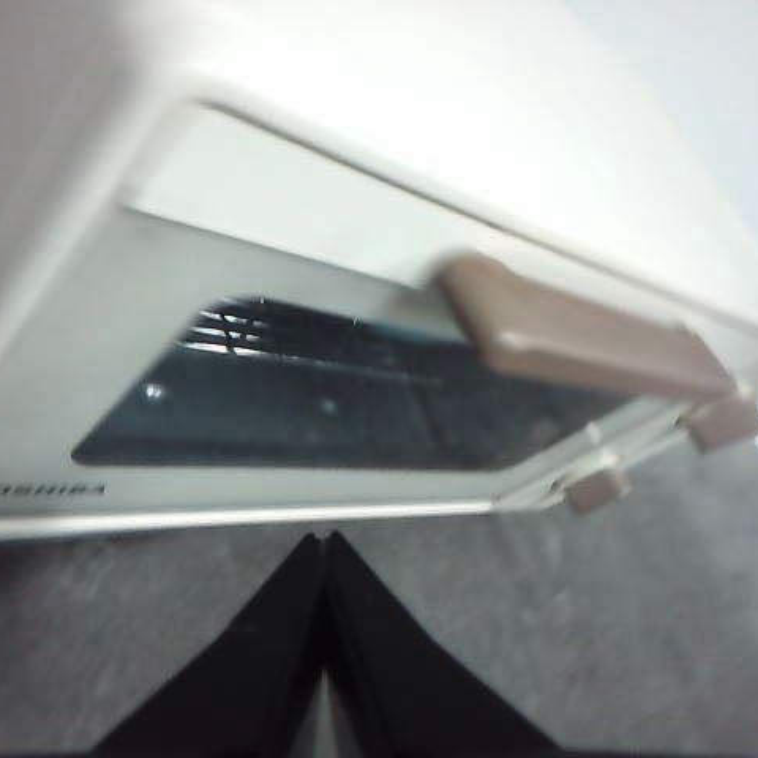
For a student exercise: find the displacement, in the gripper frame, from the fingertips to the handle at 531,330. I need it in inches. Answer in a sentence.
The arm brings its fingertips to the handle at 531,330 by translating the gripper 1.7 inches to the right, 1.0 inches up and 1.7 inches forward.
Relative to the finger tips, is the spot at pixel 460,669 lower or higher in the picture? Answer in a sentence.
The spot at pixel 460,669 is lower in the picture.
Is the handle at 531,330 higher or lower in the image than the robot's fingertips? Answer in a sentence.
The handle at 531,330 is higher in the image.
